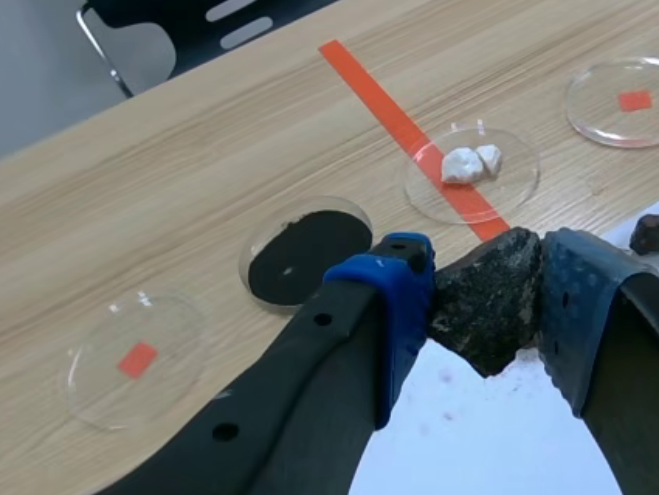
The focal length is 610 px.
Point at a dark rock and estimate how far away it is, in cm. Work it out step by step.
Location: (483, 300)
Endpoints: (434, 293), (539, 306)
Size in pixels = sqrt((539 - 434)^2 + (306 - 293)^2) = 106 px
Real size ≈ 2.3 cm
Distance from the camera = focal length * real size / size in pixels = 610 * 2.3 / 106 = 13.2 cm
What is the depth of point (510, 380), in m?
0.32
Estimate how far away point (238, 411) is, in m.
0.08
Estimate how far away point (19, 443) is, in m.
0.35
